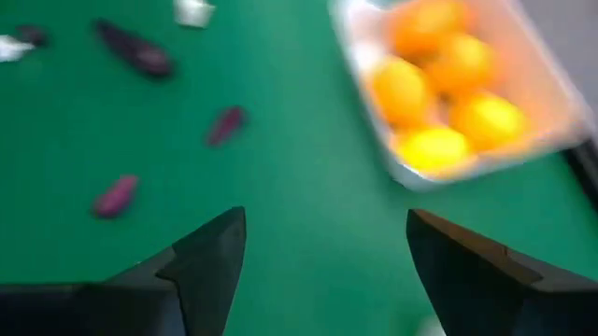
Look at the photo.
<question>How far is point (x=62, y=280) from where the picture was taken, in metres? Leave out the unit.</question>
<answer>0.332</answer>
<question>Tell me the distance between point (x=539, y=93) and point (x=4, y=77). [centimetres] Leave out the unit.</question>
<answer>65.7</answer>
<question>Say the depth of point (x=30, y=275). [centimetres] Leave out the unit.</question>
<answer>33.9</answer>
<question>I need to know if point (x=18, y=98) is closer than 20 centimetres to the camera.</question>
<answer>no</answer>
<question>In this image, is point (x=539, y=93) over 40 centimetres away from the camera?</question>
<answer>no</answer>
